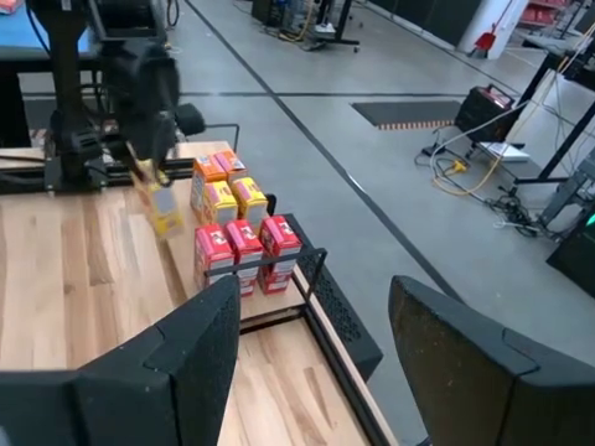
Looking through the camera, the shelf @ (272, 319) is about 0.7 meters away.
Looking through the camera, point (498, 264) is about 2.4 meters away.
A string stretched from the shelf @ (272, 319) to point (341, 119) would measure 3.1 meters.
Point (120, 278) is at a depth of 0.7 meters.
From the lens, point (305, 349) is about 0.7 meters away.
